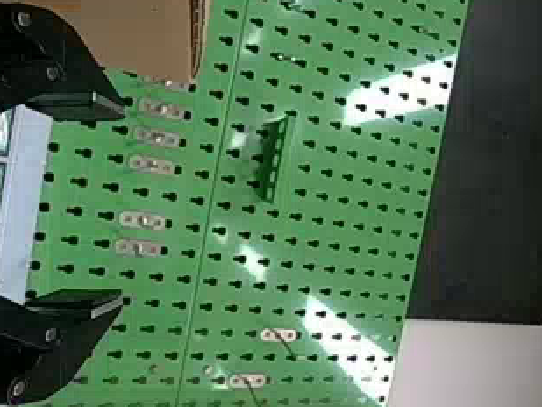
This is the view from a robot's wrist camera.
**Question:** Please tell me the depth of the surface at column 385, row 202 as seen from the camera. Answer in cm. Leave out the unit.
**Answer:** 81.0

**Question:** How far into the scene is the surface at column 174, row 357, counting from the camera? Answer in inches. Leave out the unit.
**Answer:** 28.0

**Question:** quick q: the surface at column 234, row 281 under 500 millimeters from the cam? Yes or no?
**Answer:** No

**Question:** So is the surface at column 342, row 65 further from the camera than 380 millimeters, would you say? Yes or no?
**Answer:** Yes

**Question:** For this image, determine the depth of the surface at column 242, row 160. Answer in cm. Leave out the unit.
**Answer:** 71.6

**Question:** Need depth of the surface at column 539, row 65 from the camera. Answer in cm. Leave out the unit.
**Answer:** 126.6

